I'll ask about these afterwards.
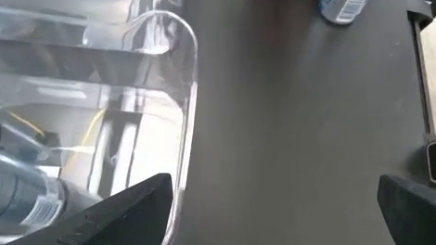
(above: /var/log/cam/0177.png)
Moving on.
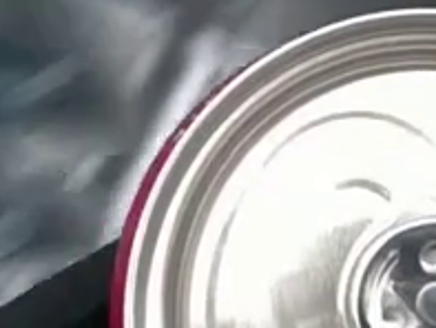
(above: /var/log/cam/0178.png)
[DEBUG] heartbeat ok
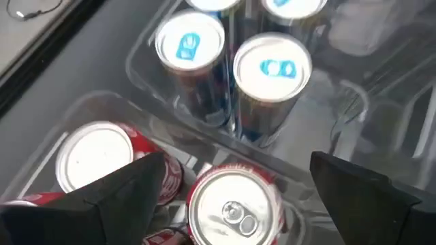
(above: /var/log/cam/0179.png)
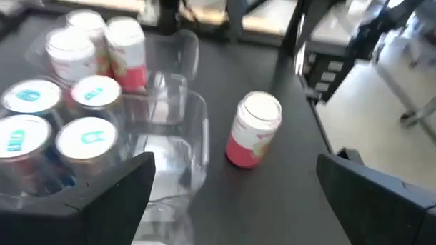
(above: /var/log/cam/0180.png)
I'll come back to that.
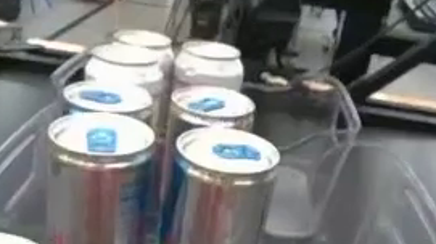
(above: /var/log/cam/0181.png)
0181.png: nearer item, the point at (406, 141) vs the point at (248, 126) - the point at (248, 126)
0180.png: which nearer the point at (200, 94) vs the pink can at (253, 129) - the pink can at (253, 129)
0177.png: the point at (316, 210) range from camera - 0.275 m
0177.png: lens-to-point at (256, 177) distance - 0.284 m
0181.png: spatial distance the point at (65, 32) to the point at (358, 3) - 3.437 m
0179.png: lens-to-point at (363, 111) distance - 0.273 m
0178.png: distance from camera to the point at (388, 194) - 0.066 m
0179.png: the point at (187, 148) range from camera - 0.275 m
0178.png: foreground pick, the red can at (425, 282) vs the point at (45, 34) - the red can at (425, 282)
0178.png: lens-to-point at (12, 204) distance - 0.320 m
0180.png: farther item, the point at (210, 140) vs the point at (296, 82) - the point at (296, 82)
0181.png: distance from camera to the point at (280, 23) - 0.729 m
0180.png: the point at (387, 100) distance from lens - 2.083 m
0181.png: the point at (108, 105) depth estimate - 0.294 m
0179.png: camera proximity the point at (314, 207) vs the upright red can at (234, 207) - the upright red can at (234, 207)
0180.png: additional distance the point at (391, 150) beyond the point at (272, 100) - 1.317 m
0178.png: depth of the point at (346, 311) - 0.063 m
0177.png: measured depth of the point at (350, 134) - 0.307 m
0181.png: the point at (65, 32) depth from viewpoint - 4.219 m
